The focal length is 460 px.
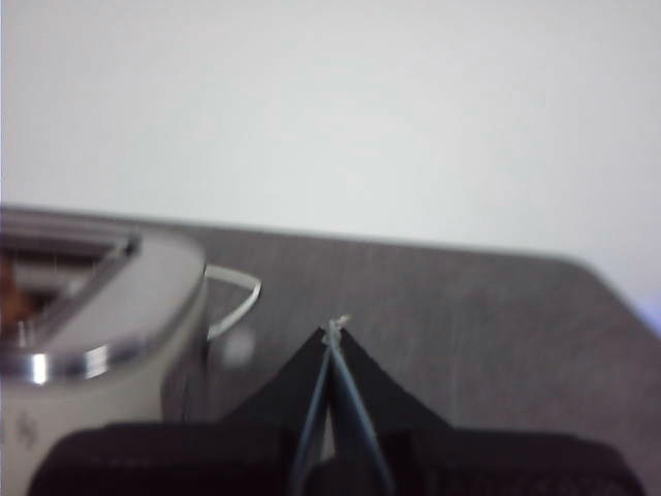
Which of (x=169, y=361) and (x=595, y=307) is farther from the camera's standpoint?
(x=595, y=307)

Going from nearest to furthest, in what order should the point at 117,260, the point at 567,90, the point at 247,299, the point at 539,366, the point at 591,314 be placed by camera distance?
the point at 117,260 → the point at 539,366 → the point at 247,299 → the point at 591,314 → the point at 567,90

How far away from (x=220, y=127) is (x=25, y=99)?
0.311 meters

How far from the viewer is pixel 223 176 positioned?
77.3 cm

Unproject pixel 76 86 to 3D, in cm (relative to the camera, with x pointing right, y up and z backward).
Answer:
(-40.4, 24.8, -72.2)

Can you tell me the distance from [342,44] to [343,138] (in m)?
0.135

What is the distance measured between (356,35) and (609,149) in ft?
1.369

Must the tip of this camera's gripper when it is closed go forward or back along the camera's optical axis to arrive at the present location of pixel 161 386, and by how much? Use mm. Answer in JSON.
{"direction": "forward", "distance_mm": 100}

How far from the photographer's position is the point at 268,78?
697mm

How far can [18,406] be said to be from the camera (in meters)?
0.194

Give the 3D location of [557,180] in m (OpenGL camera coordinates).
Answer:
(0.344, 0.105, -0.738)

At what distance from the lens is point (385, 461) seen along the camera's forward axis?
70mm

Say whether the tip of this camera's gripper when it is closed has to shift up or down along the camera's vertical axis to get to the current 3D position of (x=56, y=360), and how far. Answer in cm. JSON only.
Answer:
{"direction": "down", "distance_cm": 2.2}

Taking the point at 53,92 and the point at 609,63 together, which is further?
the point at 53,92

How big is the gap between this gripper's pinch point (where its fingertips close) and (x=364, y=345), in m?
0.400

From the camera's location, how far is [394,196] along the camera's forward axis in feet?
2.522

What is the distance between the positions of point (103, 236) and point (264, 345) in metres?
0.244

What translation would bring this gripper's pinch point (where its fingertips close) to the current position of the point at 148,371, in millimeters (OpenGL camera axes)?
(-90, -33, -88)

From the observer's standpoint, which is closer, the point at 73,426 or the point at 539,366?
the point at 73,426

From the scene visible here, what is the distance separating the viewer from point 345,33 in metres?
0.664

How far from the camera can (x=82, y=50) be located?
696 mm

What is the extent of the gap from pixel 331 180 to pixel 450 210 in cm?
20.5

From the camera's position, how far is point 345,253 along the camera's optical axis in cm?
74.0

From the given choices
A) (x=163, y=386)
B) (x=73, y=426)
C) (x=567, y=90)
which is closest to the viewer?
(x=73, y=426)

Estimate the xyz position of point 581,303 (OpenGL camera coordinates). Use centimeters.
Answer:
(34.2, -8.0, -65.8)

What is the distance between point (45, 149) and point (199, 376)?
66.5 centimetres

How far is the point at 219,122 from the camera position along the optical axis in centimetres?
73.3
